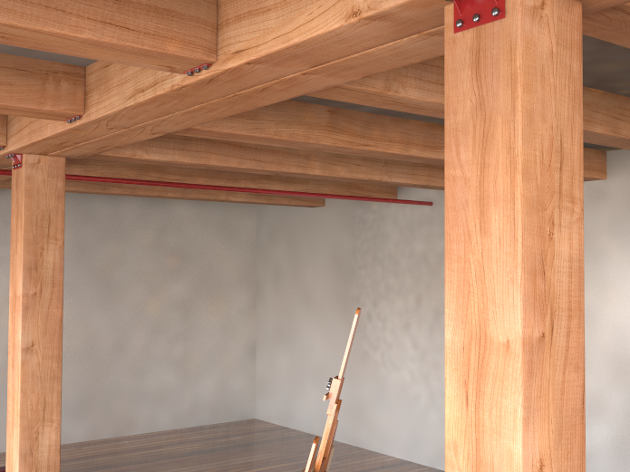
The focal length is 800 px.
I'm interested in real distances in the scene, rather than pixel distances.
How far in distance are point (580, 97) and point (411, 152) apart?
11.8 feet

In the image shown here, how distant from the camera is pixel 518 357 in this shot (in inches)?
84.4

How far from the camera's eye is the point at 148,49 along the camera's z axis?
313 centimetres

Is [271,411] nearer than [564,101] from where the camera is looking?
No

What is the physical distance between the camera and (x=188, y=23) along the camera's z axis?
3.23 m

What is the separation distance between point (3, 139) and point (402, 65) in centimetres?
353

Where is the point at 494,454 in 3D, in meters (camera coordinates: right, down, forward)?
(0.50, 0.61, 2.20)

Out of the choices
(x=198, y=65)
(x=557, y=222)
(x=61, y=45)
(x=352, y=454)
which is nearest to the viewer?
(x=557, y=222)

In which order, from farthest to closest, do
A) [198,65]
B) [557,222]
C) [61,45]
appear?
[198,65] → [61,45] → [557,222]

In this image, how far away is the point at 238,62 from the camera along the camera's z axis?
316 cm

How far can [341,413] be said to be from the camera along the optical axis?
1054 cm

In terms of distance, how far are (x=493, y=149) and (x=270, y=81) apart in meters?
1.48

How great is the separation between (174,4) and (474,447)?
204cm

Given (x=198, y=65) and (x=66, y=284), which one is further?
(x=66, y=284)

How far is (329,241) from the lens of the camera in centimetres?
1085

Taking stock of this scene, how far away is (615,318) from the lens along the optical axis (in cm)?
729

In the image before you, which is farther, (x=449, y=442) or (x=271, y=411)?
(x=271, y=411)

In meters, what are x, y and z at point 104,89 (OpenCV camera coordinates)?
(-1.10, -0.77, 4.27)

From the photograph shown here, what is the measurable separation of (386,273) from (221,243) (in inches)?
122

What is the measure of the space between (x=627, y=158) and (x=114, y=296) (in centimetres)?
689

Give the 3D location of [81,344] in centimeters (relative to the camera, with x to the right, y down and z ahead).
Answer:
(-306, 143, 1071)

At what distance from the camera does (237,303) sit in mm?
12106

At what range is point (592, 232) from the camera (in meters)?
7.51
